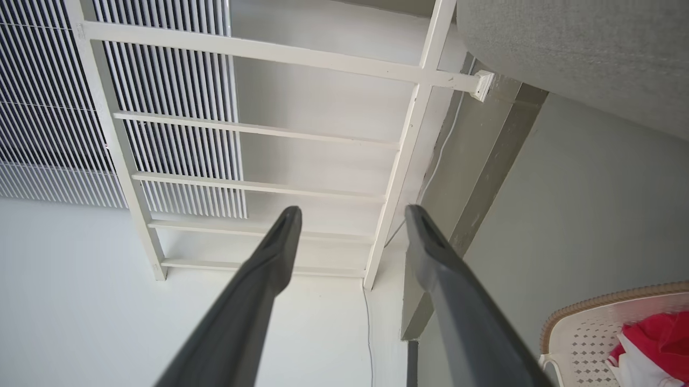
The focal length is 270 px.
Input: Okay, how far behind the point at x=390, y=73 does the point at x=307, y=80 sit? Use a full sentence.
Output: Measured from the camera, the point at x=307, y=80 sits behind the point at x=390, y=73 by 236 millimetres.
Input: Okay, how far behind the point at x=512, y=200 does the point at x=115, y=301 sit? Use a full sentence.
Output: Measured from the camera, the point at x=115, y=301 sits behind the point at x=512, y=200 by 342 millimetres.
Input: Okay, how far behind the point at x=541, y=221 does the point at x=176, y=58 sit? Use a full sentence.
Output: Measured from the camera, the point at x=176, y=58 sits behind the point at x=541, y=221 by 125 millimetres.
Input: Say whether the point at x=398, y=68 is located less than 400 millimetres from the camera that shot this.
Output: No.
